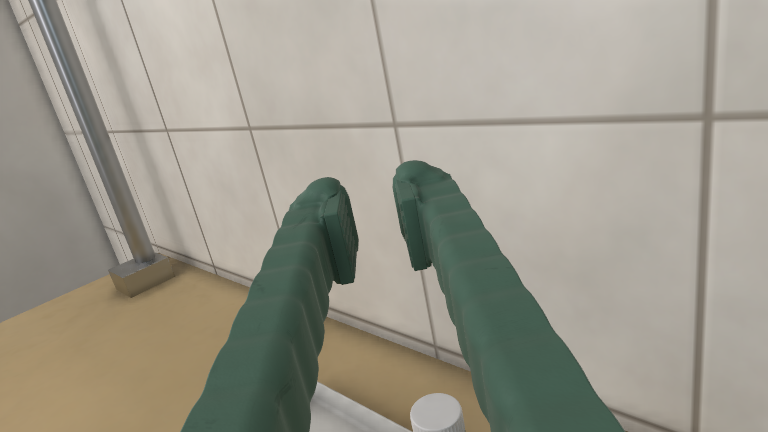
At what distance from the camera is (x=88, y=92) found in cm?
97.1

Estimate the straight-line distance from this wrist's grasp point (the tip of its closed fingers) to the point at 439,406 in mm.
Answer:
143

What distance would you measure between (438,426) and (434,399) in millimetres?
23

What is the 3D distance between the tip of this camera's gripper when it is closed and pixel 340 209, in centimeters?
3.3

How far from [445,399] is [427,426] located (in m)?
0.024

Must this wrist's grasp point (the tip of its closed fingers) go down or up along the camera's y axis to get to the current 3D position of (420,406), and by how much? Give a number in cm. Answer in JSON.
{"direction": "down", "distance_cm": 12.0}

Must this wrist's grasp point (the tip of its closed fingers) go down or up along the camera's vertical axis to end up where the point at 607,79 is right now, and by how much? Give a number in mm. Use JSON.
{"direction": "up", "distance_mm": 106}

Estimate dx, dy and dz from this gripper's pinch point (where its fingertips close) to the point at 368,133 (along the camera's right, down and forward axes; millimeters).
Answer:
(-14, -97, 352)

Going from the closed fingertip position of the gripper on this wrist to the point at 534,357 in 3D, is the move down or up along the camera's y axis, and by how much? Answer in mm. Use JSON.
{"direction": "down", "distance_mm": 29}

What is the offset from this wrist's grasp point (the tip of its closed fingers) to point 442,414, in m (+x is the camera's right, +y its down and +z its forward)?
(0.040, 0.121, 0.064)

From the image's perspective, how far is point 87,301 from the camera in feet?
3.509

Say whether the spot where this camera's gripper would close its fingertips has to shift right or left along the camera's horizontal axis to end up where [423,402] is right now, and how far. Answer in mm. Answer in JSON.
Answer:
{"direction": "right", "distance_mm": 29}

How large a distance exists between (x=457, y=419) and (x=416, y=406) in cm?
2.8

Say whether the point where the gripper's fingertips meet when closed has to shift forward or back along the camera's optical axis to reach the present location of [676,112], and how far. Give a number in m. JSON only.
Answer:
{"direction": "forward", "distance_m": 0.127}

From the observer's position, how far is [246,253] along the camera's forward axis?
0.932 metres

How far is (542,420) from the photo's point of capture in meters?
0.082

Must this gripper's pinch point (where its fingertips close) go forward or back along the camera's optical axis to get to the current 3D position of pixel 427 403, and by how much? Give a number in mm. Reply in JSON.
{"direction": "forward", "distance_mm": 75}

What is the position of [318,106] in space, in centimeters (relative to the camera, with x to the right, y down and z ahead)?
(-8.4, -14.0, 62.8)

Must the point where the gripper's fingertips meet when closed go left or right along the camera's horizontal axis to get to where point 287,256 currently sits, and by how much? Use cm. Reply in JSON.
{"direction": "left", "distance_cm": 2.9}

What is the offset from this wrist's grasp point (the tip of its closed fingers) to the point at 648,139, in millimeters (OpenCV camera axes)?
(209, -58, 147)
